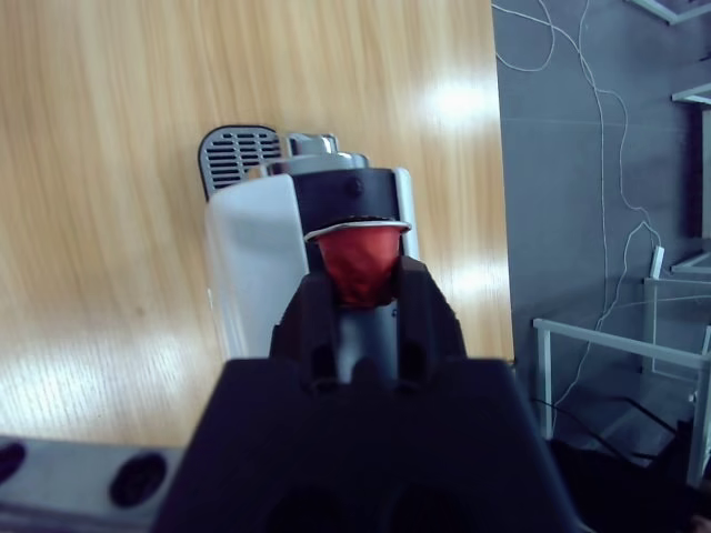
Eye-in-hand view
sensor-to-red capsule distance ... 107 mm.
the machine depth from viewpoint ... 143 mm.
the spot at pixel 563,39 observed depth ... 1695 mm.
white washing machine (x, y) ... White washing machine not visible.
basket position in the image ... Not found.
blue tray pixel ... Not in this picture.
